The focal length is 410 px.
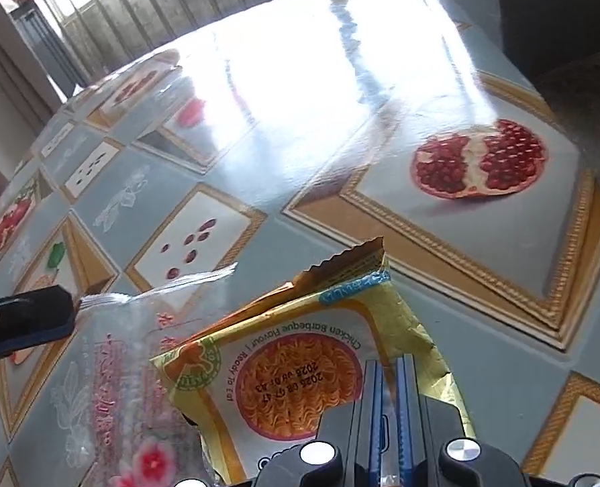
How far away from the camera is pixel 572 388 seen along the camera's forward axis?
0.102m

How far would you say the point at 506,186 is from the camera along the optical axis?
159 mm

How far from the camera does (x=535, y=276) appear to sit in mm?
130

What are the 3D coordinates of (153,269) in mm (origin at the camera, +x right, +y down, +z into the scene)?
(-82, 13, 219)

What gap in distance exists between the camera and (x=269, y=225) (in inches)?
7.87

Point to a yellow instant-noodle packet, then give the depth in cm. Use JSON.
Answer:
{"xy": [296, 365], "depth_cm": 12.0}

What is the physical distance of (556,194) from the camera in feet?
0.482

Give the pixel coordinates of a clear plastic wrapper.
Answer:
[121, 406]

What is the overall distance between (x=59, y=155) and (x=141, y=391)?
392 mm

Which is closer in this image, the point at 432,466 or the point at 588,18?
the point at 432,466

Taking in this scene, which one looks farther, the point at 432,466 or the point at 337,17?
the point at 337,17

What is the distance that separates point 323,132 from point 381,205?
7.3cm

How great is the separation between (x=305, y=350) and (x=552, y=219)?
0.108m

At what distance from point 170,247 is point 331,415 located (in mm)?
157

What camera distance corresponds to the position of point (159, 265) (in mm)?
218

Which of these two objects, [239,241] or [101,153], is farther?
[101,153]

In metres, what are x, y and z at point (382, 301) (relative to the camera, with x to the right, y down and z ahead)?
(0.023, 0.016, 0.115)

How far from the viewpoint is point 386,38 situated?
0.279 meters

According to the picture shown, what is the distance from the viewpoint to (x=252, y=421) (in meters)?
0.121
